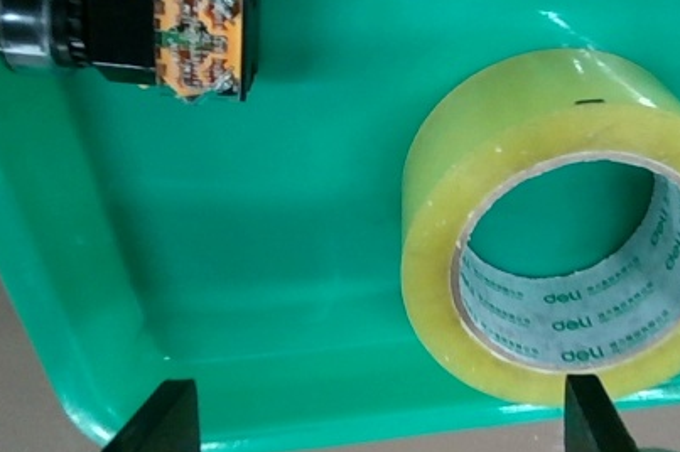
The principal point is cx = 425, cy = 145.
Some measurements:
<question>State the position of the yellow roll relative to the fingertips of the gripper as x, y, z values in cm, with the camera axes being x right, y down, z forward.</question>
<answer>[8.3, -0.3, 6.0]</answer>
